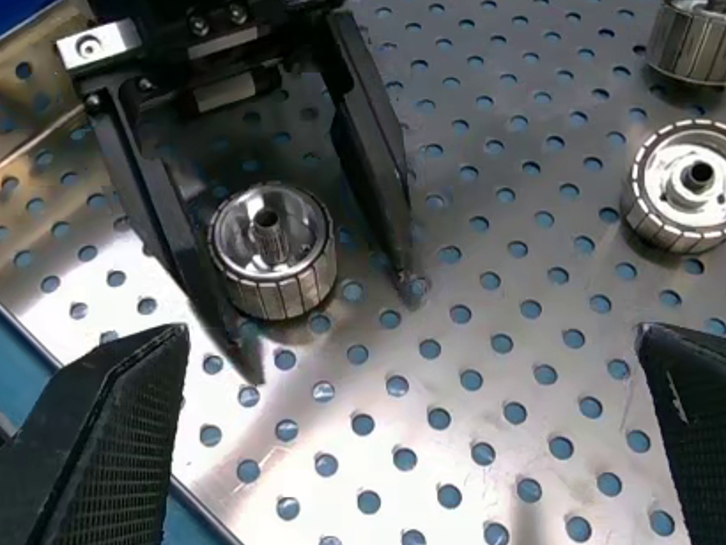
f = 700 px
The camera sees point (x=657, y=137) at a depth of 8 inches.
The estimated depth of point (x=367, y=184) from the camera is 8 inches.
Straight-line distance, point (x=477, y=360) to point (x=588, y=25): 6 inches.
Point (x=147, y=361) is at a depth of 3 inches.
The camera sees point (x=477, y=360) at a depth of 8 inches.
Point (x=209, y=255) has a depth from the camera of 8 inches.
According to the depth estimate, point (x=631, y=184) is 8 inches from the camera.
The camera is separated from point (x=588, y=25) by 11 inches.
